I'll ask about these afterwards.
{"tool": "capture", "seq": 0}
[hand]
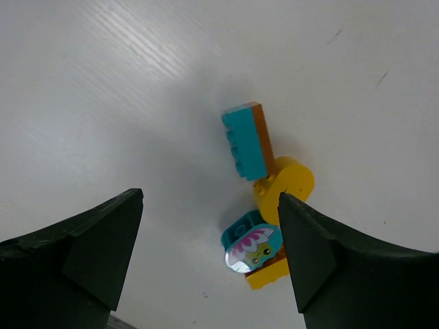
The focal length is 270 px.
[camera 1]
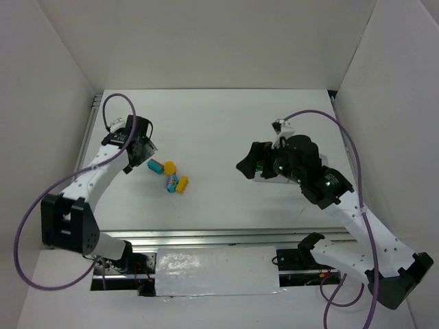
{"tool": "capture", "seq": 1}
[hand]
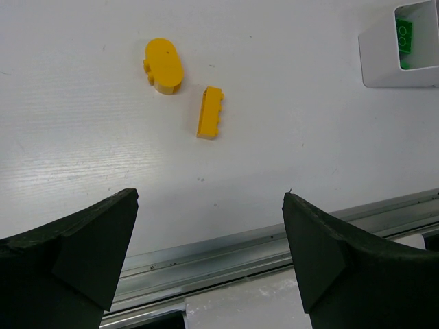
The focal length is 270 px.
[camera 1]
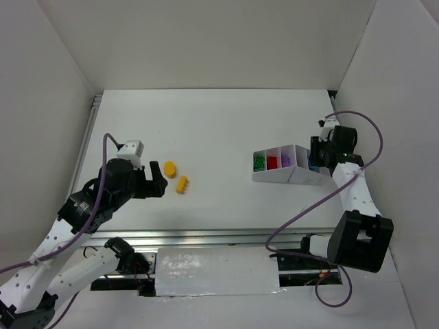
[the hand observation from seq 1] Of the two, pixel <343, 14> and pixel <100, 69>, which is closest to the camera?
pixel <100, 69>
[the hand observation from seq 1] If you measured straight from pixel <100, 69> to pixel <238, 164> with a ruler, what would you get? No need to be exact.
approx. 22 centimeters
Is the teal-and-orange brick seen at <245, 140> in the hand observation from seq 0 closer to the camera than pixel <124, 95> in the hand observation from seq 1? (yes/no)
yes
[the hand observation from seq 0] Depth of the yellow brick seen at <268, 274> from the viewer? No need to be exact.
approx. 27 centimeters
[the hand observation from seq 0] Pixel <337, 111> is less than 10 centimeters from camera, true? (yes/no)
no
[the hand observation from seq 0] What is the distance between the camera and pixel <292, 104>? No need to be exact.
approx. 26 centimeters
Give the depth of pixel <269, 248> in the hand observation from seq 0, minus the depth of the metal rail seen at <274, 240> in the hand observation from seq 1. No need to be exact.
-13 centimeters
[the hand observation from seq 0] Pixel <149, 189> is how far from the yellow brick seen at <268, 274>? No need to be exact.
approx. 15 centimeters
